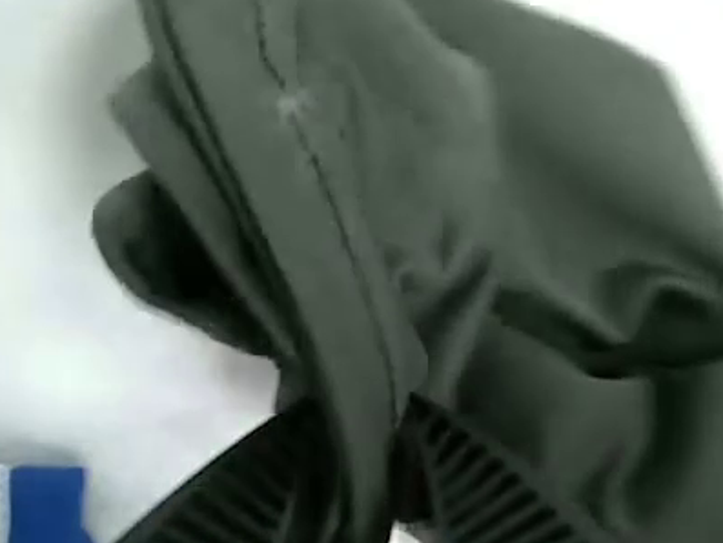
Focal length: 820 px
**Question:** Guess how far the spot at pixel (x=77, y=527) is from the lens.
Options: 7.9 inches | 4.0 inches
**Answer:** 7.9 inches

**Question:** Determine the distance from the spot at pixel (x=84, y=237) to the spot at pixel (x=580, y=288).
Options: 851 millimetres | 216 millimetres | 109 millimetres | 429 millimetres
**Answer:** 109 millimetres

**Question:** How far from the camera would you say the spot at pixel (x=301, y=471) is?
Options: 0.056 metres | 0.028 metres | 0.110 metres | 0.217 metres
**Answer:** 0.110 metres

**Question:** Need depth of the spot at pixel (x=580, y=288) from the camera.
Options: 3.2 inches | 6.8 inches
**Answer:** 6.8 inches

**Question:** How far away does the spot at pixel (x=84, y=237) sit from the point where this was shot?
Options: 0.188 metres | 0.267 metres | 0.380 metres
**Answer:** 0.188 metres

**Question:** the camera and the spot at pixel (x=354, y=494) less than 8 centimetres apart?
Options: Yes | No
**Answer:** No

